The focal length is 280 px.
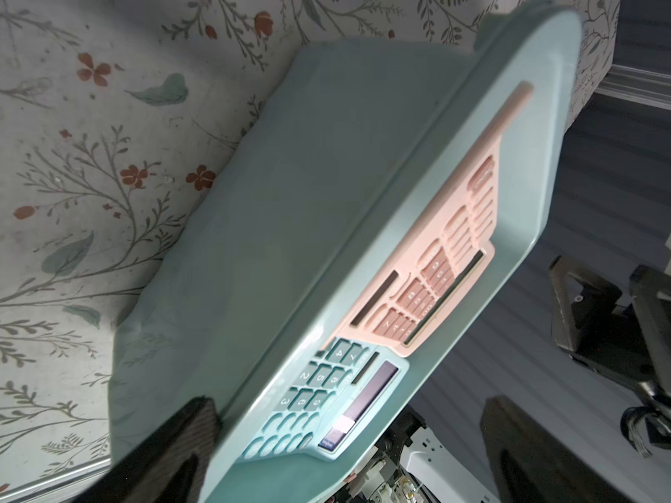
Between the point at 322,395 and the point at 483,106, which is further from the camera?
the point at 322,395

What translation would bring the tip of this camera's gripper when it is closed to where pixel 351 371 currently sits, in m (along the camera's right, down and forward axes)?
(0.009, 0.034, 0.117)

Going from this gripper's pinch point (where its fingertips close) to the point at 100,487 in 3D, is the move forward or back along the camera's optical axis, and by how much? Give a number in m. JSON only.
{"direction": "back", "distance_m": 0.033}

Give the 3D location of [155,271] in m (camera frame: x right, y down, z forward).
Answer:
(-0.126, 0.013, 0.204)

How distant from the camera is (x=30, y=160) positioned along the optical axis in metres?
0.139

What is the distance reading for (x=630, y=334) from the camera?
0.690ft

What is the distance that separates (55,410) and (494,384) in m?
0.790

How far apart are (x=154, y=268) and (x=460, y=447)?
83.6cm

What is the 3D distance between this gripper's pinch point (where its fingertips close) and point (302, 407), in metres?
0.122

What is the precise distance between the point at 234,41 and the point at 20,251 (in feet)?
0.510

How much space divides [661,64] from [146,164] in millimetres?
848

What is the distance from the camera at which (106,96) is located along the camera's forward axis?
14.2cm

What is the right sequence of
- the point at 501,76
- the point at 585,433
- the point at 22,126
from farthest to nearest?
the point at 585,433, the point at 22,126, the point at 501,76

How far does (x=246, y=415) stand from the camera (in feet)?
0.300

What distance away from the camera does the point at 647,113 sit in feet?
1.824

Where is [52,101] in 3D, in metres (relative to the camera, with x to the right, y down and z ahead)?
(-0.128, -0.064, 0.132)

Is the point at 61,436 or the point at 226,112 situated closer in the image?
the point at 226,112

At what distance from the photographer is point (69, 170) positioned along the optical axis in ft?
0.489

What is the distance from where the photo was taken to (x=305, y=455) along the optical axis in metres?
0.246

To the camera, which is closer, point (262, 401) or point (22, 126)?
point (262, 401)

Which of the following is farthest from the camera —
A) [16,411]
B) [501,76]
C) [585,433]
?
[585,433]

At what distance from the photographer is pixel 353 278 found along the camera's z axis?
0.088 meters

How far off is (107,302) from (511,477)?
0.237 m

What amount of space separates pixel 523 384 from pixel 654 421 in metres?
0.512

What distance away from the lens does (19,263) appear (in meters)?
0.157

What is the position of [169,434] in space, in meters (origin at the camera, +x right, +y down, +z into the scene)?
(-0.044, 0.046, 0.078)

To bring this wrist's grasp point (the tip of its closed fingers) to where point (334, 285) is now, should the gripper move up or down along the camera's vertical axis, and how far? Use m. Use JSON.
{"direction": "up", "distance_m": 0.040}
